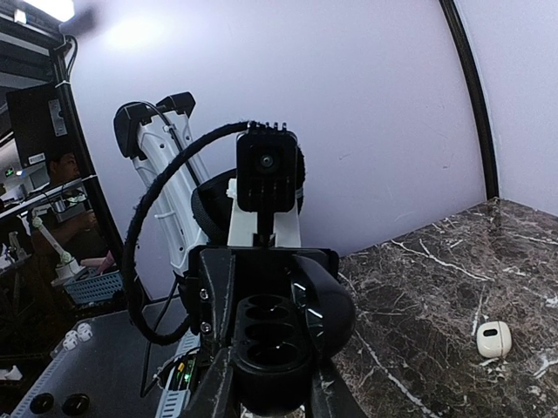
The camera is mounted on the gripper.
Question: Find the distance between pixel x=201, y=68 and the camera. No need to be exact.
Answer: Approximately 60 cm

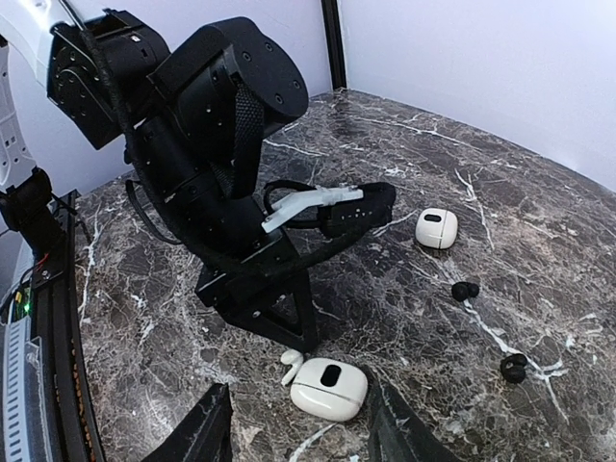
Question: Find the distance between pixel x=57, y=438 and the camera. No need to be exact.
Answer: Approximately 21 cm

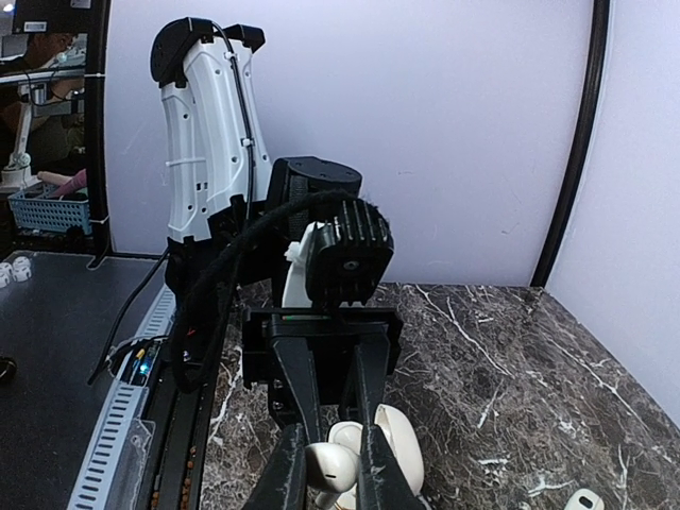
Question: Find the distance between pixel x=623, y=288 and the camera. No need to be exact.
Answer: Approximately 57 cm

